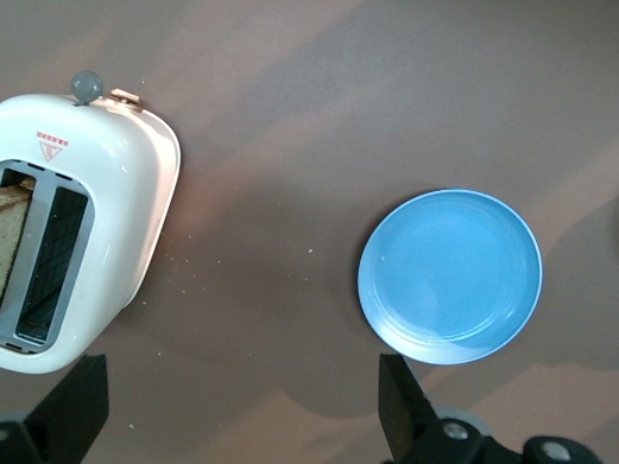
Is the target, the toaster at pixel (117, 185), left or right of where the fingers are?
left
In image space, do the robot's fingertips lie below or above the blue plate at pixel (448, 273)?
below
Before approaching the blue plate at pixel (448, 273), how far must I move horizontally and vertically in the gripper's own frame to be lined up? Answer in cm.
right by 20.7, down by 6.3
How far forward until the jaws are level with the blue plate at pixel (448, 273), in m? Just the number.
0.351
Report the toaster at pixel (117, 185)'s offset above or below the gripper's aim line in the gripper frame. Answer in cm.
up by 4.9
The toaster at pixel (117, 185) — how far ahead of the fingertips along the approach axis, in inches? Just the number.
7.3
